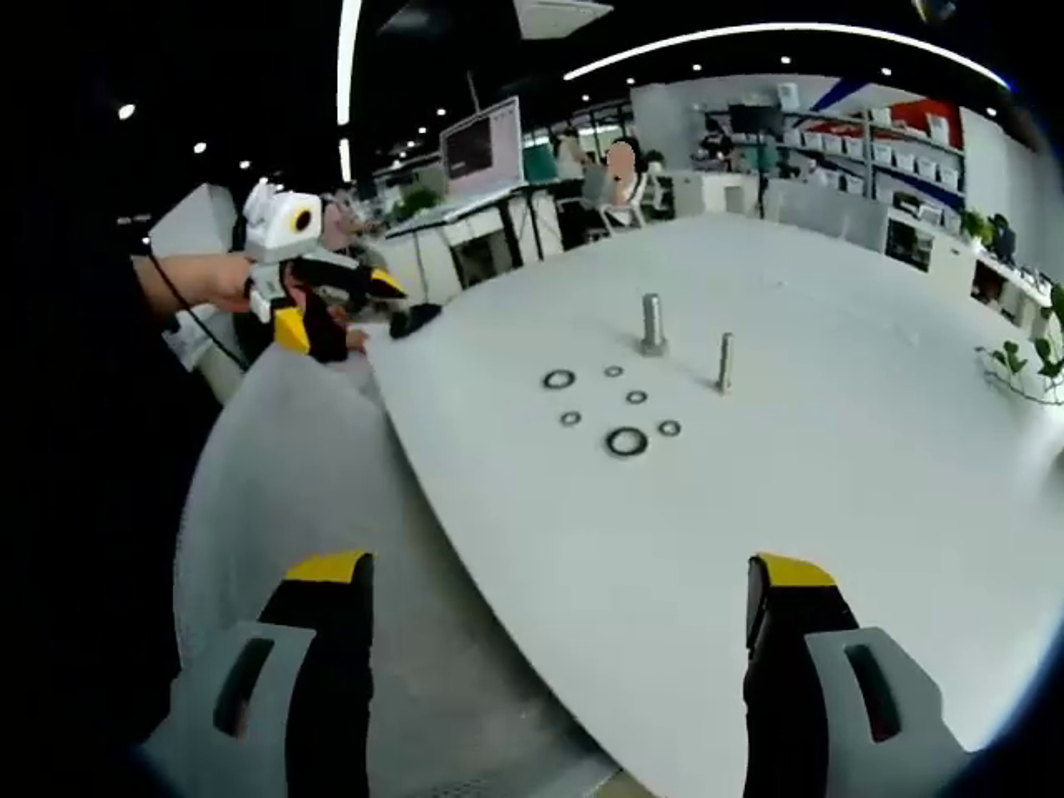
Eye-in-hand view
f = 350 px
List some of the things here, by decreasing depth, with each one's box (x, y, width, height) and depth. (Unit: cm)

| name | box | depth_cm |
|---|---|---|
| computer monitor | [441, 96, 83, 102] | 72.2 |
| silver metal bolt | [640, 294, 28, 62] | 36.7 |
| silver metal bolt | [717, 332, 18, 62] | 28.3 |

